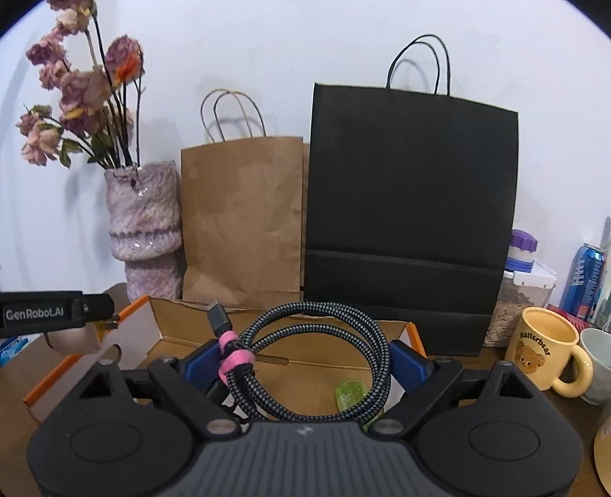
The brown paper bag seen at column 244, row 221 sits 0.384m from the camera.
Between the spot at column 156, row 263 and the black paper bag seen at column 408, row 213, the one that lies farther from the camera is the spot at column 156, row 263.
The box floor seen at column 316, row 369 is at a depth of 0.321m.
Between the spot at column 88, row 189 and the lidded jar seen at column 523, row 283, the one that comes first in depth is the lidded jar seen at column 523, row 283.
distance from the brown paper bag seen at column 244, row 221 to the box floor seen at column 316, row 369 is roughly 0.218m
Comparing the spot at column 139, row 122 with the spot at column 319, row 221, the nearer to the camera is the spot at column 319, row 221.
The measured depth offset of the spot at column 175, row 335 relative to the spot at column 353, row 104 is 0.077m.
